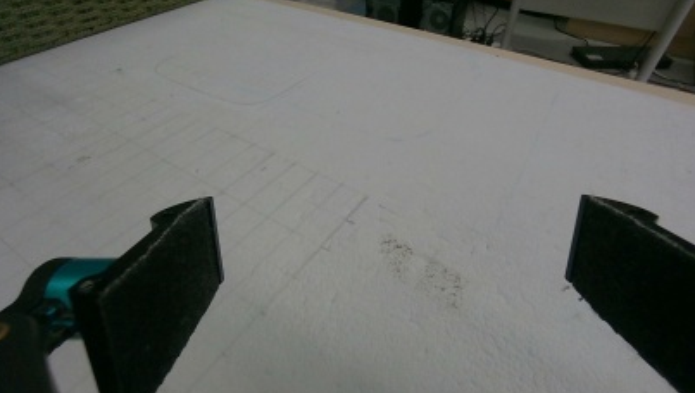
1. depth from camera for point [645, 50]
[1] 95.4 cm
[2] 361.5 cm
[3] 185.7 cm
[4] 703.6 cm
[3]
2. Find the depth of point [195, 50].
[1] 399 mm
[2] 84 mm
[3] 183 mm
[1]
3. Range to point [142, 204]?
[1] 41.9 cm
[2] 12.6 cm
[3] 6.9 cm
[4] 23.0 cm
[4]
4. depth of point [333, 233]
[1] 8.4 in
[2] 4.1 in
[1]
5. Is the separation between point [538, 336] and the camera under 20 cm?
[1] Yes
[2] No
[1]
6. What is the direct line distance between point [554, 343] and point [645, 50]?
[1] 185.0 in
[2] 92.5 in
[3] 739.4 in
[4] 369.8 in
[2]
